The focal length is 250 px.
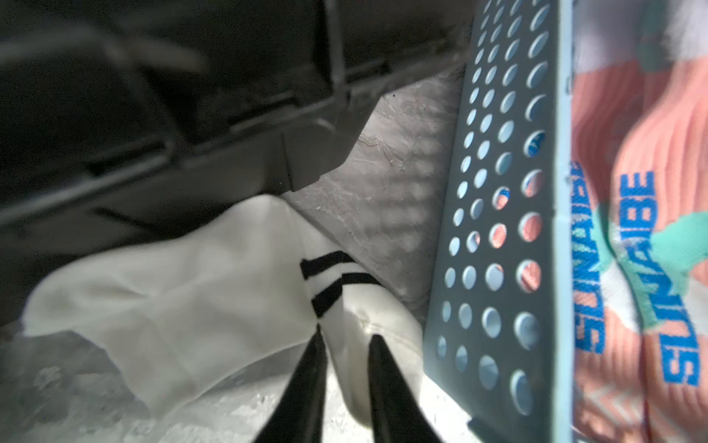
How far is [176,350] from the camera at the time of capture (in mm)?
112

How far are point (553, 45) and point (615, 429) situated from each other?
14.7cm

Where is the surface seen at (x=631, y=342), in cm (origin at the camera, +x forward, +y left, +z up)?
(10.8, -12.3, -5.4)

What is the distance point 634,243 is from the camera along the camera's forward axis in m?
0.12

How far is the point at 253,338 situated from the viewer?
0.387ft

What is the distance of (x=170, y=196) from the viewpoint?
2.92 inches

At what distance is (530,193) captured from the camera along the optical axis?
7.7 centimetres

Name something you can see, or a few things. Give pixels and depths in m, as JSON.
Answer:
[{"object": "tabletop", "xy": [382, 154], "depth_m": 0.157}]

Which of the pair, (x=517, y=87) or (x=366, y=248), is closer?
(x=517, y=87)

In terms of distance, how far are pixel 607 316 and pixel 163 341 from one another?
0.658 feet

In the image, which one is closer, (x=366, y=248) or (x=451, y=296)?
(x=451, y=296)

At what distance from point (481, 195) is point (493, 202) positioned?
11 mm

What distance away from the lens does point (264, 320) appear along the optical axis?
12.0 cm

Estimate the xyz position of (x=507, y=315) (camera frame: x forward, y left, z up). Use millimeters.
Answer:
(71, -45, -28)

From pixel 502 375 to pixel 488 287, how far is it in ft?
0.08

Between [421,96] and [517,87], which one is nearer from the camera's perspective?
[517,87]

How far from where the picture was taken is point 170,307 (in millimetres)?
112

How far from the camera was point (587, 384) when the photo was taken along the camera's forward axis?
0.11 metres
